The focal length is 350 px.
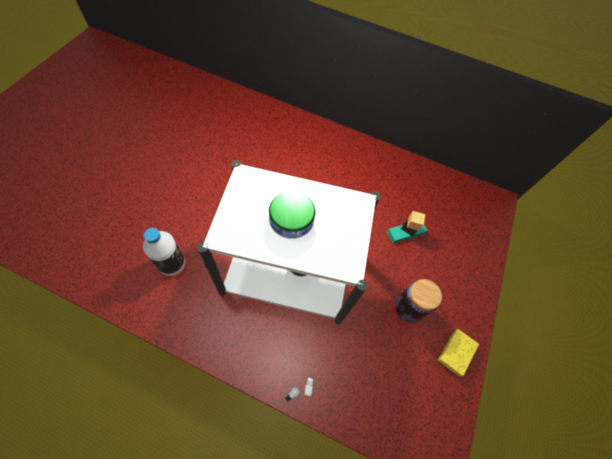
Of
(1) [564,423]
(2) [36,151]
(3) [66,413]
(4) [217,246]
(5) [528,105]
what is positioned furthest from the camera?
(1) [564,423]

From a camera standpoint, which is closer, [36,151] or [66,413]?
[36,151]

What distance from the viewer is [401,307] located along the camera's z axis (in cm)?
80.7

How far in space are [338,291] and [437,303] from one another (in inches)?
8.90

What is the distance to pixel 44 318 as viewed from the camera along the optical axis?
155.6 cm

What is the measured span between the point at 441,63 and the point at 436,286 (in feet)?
1.721

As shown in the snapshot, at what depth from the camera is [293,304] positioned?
2.687 feet

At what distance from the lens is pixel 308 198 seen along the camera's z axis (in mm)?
629

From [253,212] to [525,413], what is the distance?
161.4cm

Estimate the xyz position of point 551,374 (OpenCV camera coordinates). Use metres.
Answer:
(1.138, 0.673, 1.616)

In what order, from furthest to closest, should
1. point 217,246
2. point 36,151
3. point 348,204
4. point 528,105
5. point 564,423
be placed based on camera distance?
1. point 564,423
2. point 36,151
3. point 528,105
4. point 348,204
5. point 217,246

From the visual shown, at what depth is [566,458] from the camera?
4.790 feet

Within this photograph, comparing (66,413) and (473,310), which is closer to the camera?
(473,310)

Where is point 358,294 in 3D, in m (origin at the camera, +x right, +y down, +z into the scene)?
(0.093, 0.116, 0.617)

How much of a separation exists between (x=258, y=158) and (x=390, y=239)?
447 millimetres

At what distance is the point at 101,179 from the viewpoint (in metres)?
0.954

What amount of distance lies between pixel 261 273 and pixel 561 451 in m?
1.577

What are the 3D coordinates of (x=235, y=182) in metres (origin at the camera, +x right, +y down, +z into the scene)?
(-0.137, -0.091, 0.675)

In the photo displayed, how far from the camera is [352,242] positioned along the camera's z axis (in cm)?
63.4

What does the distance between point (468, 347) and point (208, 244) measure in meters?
0.621

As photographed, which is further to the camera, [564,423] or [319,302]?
[564,423]

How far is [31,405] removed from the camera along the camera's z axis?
139.9cm

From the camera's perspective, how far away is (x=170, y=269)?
2.667ft
